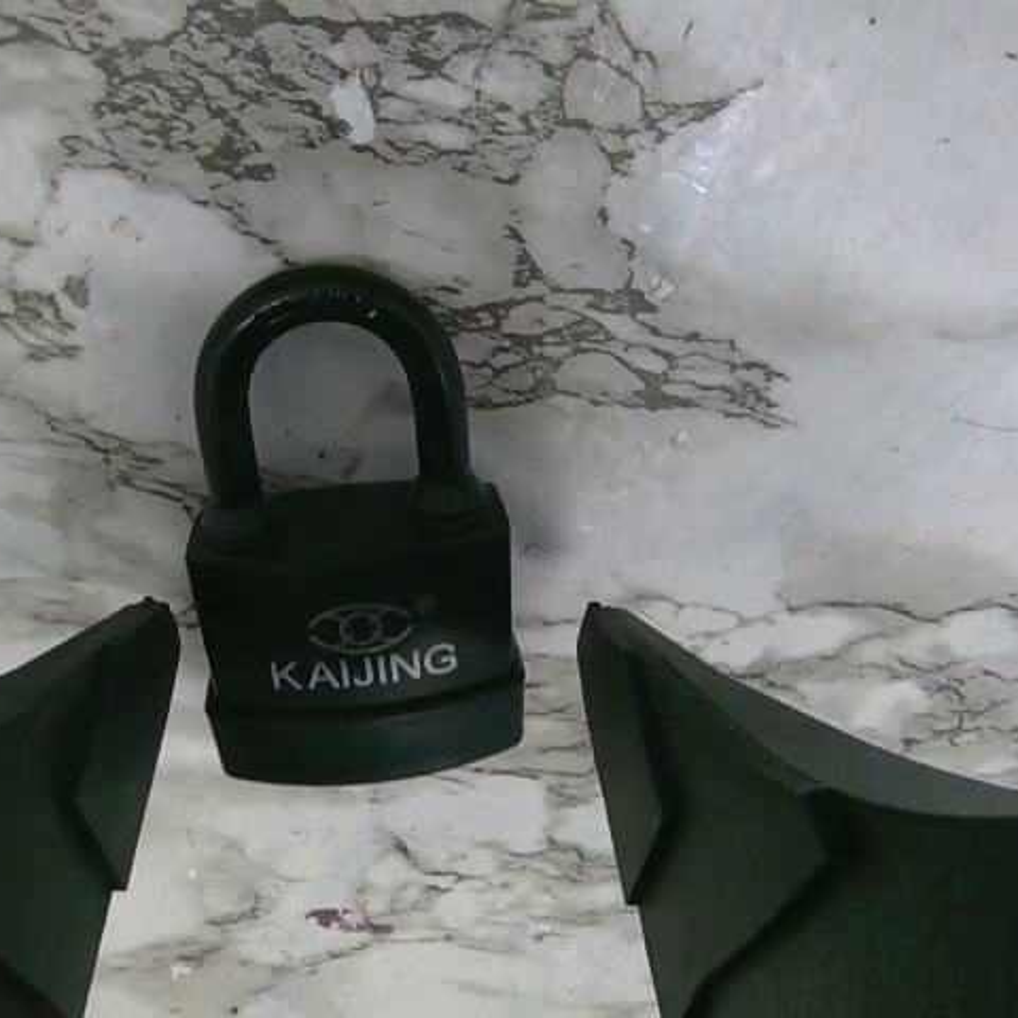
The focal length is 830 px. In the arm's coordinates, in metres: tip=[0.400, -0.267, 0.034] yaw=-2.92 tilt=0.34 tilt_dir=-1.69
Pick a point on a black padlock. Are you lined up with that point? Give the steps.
Black padlock: at (353, 603)
Where the gripper would land: (376, 624)
Gap right in the picture ≈ -0.004 m
Gap up in the picture ≈ 0.013 m
Picture right, in the arm's axes = (cos(yaw), sin(yaw)) = (cos(-2.92), sin(-2.92)) = (-0.976, -0.220)
Picture up, in the arm's axes = (-sin(yaw), cos(yaw)) = (0.220, -0.976)
Move = gap right * picture right + gap up * picture up = -0.004 * (-0.976, -0.220) + 0.013 * (0.220, -0.976) = (0.007, -0.012) m
Goal = tip + move = (0.400, -0.267) + (0.007, -0.012) = (0.407, -0.279) m
Distance to move = sqrt(0.007^2 + (-0.012)^2) = 0.014 m
Lined up (within 0.02 m)? 0.014 < 0.02, so yes
